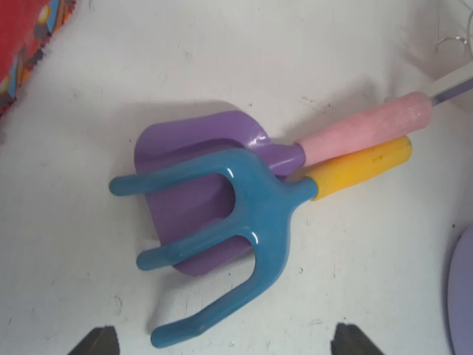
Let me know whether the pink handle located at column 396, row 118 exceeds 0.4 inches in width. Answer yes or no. Yes
